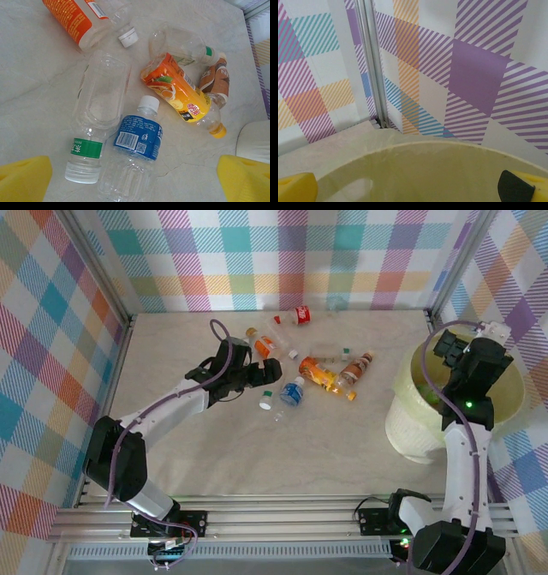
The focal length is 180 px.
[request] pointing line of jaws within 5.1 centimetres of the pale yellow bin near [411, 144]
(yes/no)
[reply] Yes.
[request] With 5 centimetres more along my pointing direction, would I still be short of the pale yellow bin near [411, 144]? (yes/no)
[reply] Yes.
